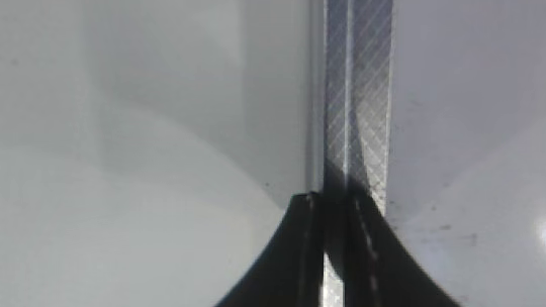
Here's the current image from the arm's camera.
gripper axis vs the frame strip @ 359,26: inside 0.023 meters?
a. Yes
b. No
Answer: b
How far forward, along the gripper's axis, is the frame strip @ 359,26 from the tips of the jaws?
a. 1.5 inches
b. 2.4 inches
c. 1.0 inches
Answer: c
